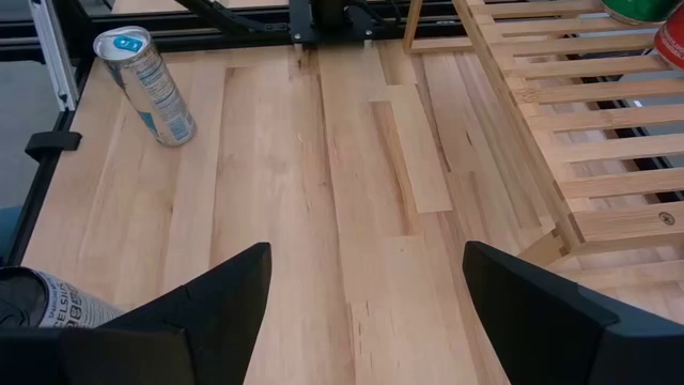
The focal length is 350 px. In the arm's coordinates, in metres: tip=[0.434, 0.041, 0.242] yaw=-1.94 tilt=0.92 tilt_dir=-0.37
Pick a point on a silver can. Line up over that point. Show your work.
Silver can: at (124, 47)
Where the gripper would land: (348, 357)
Error right in the image: about -0.215 m
Error up in the image: about 0.248 m
Image right, in the arm's axes = (cos(yaw), sin(yaw)) = (cos(-1.94), sin(-1.94)) = (-0.361, -0.933)
Image up, in the arm's axes = (-sin(yaw), cos(yaw)) = (0.933, -0.361)
Move = error right * image right + error up * image up = -0.215 * (-0.361, -0.933) + 0.248 * (0.933, -0.361) = (0.309, 0.111) m
Goal = tip + move = (0.434, 0.041) + (0.309, 0.111) = (0.743, 0.152) m
Length of the move = sqrt(0.309^2 + 0.111^2) = 0.328 m
Already lined up (within 0.02 m)? 0.328 >= 0.02, so no
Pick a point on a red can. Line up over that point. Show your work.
Red can: at (670, 33)
Where the gripper would land: (348, 357)
Error right in the image: about 0.244 m
Error up in the image: about 0.204 m
Image right, in the arm's axes = (cos(yaw), sin(yaw)) = (cos(-1.94), sin(-1.94)) = (-0.361, -0.933)
Image up, in the arm's axes = (-sin(yaw), cos(yaw)) = (0.933, -0.361)
Move = error right * image right + error up * image up = 0.244 * (-0.361, -0.933) + 0.204 * (0.933, -0.361) = (0.102, -0.301) m
Goal = tip + move = (0.434, 0.041) + (0.102, -0.301) = (0.536, -0.260) m
Length of the move = sqrt(0.102^2 + (-0.301)^2) = 0.318 m
Already lined up (within 0.02 m)? 0.318 >= 0.02, so no
